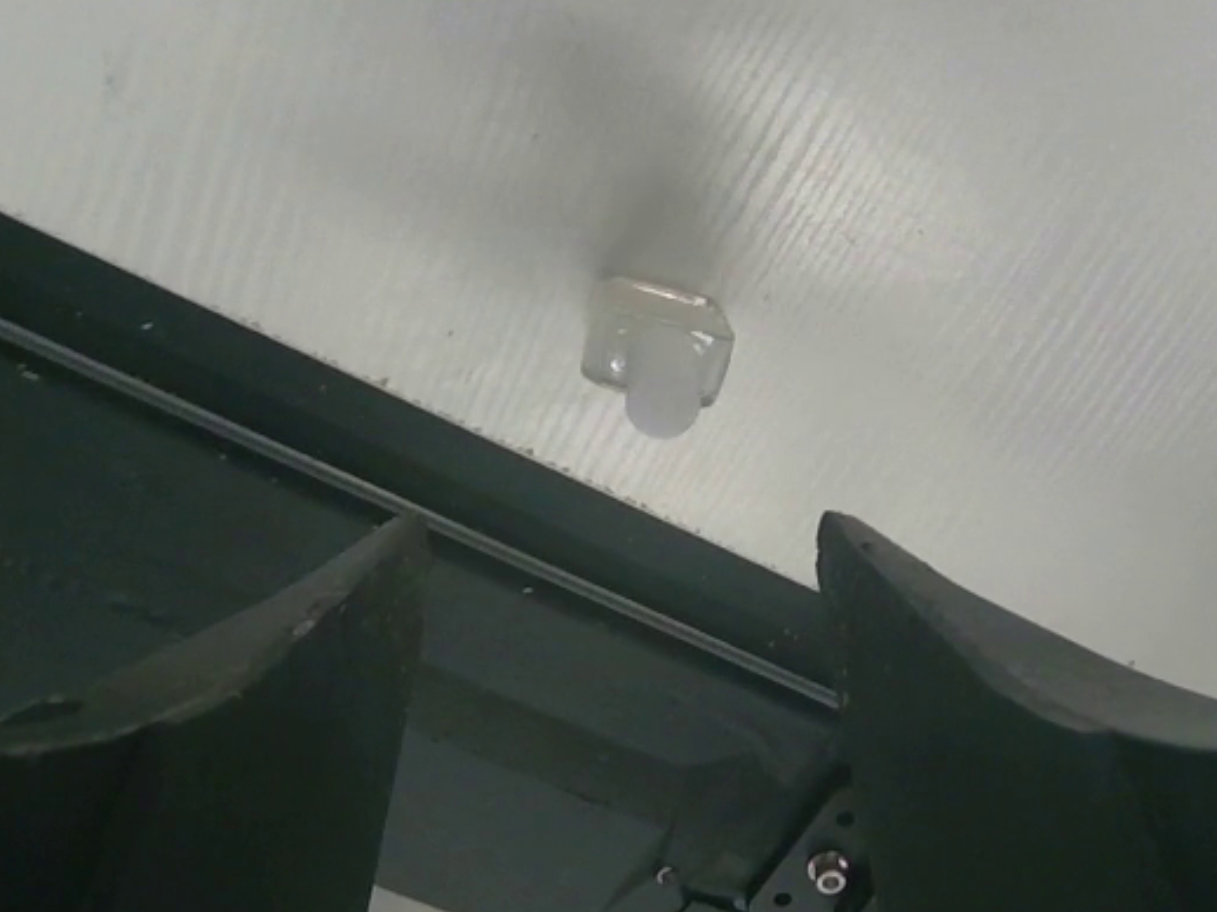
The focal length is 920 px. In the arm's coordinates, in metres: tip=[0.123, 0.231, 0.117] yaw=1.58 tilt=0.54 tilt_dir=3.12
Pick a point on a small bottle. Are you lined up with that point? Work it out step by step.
Small bottle: at (656, 339)
Where the gripper would land: (621, 359)
Offset right in the image ≈ 0.008 m
Offset up in the image ≈ 0.015 m
Image right, in the arm's axes = (cos(yaw), sin(yaw)) = (cos(1.58), sin(1.58)) = (-0.009, 1.000)
Image up, in the arm's axes = (-sin(yaw), cos(yaw)) = (-1.000, -0.009)
Move = offset right · image right + offset up · image up = 0.008 · (-0.009, 1.000) + 0.015 · (-1.000, -0.009) = (-0.015, 0.008) m
Goal = tip + move = (0.123, 0.231) + (-0.015, 0.008) = (0.108, 0.239) m
Distance to move = √((-0.015)² + 0.008²) = 0.017 m
Lined up (within 0.02 m)? 0.017 < 0.02, so yes
